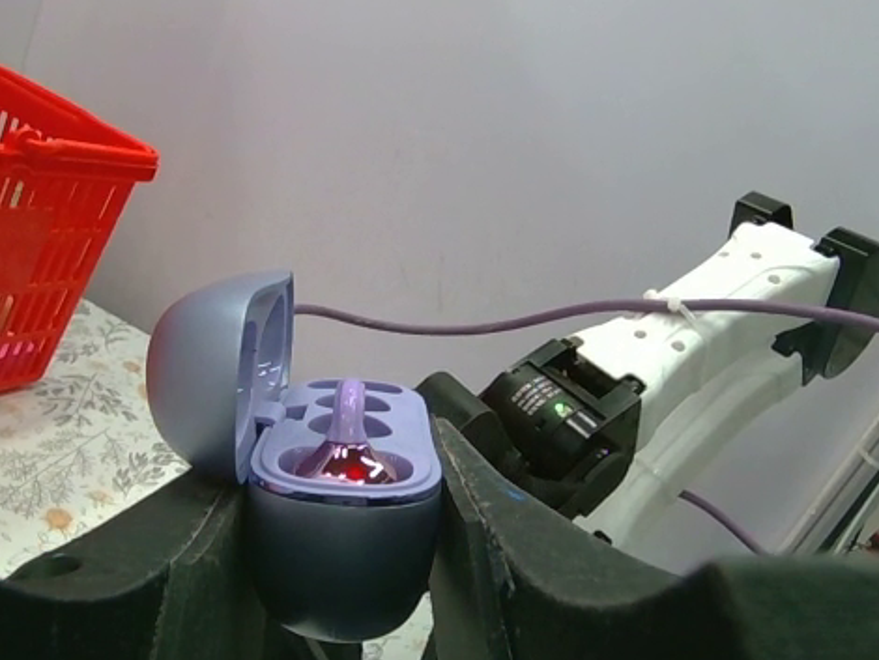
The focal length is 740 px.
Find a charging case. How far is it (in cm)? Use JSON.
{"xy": [339, 552], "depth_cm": 9.8}
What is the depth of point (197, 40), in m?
0.824
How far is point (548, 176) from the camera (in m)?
0.742
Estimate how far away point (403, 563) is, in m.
0.101
